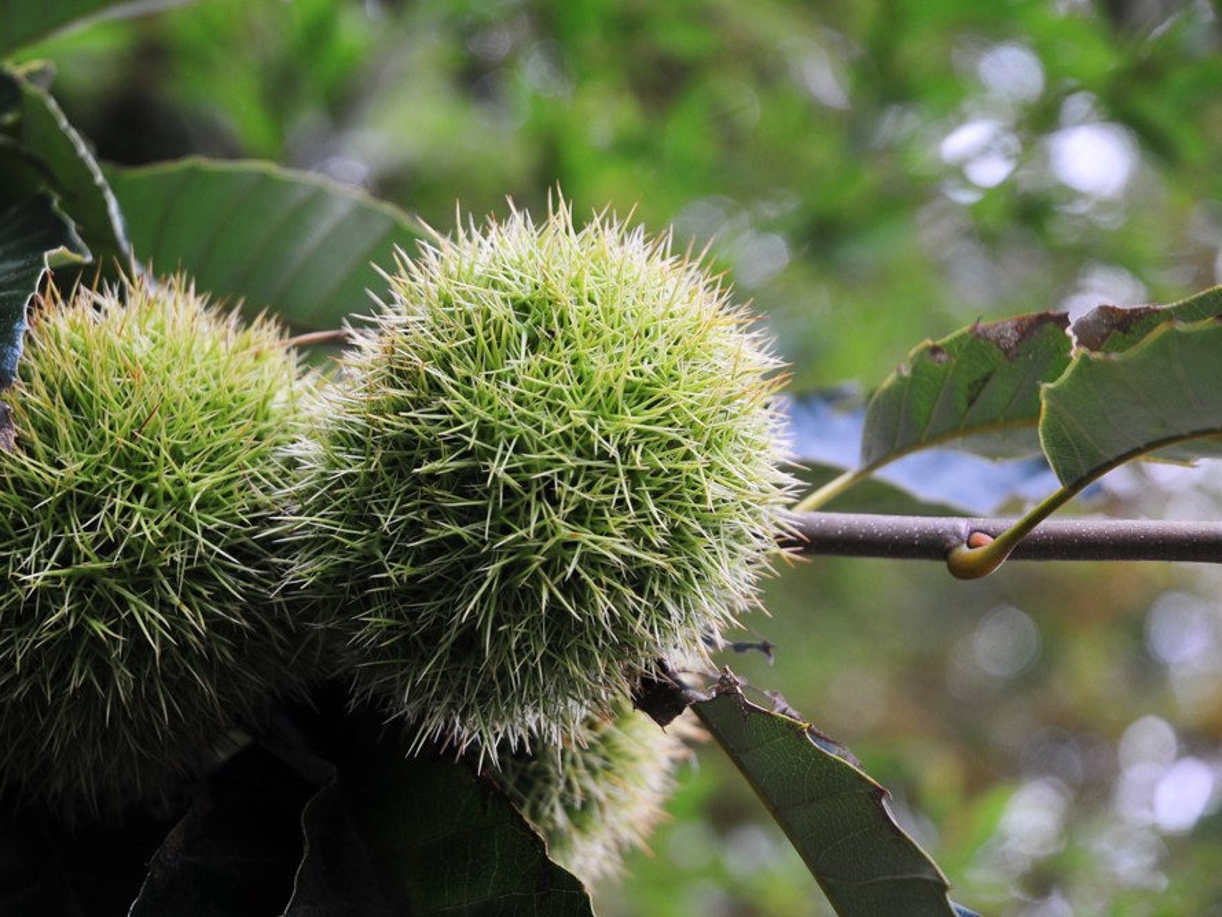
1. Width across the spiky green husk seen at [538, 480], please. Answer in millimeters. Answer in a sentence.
The spiky green husk seen at [538, 480] has a width of 69 mm.
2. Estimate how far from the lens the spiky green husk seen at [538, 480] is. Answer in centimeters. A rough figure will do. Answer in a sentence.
The spiky green husk seen at [538, 480] is at a depth of 18 cm.
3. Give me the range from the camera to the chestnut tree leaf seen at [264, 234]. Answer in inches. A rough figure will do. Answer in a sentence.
The chestnut tree leaf seen at [264, 234] sits 10 in from the camera.
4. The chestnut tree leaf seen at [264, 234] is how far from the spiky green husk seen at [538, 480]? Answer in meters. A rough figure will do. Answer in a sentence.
Between the spiky green husk seen at [538, 480] and the chestnut tree leaf seen at [264, 234], the distance is 0.09 m.
